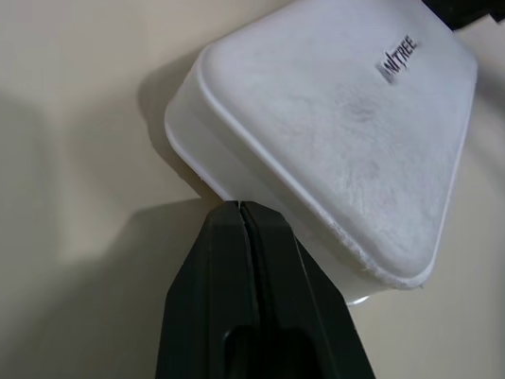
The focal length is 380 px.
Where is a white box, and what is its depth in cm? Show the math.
Pixel: (323, 113)
Endpoints: (239, 30), (448, 202)
Size in pixels = √((448 - 239)² + (202 - 30)²) = 271 px
Real size ≈ 7.5 cm
Distance = focal length · real size / size in pixels = 380 · 7.5 / 271 = 10.5 cm
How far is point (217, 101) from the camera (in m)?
0.086
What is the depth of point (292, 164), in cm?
8.4
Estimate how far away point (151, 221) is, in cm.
10.3
